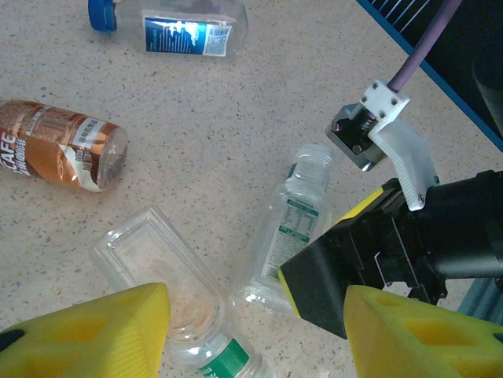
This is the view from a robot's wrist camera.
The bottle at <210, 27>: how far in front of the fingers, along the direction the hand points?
That'd be 29.9 centimetres.
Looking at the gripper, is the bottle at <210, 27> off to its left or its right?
Left, no doubt.
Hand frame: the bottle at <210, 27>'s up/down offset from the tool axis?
I'd say 7.8 centimetres up.
